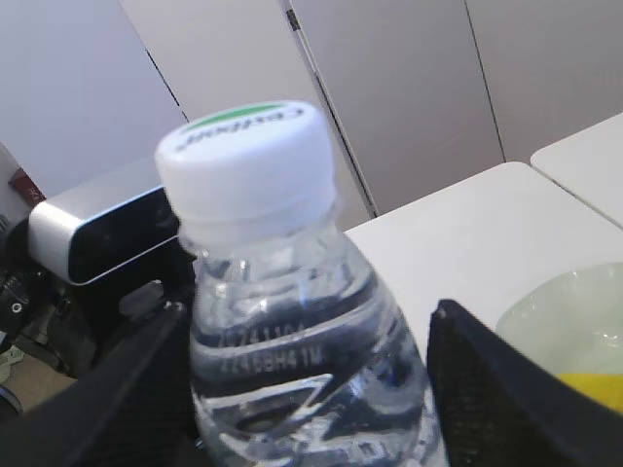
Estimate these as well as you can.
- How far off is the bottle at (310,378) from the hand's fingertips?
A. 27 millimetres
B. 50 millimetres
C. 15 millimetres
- A.
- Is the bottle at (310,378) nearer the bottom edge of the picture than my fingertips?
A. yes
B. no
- A.
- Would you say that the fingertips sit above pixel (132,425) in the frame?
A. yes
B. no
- A.
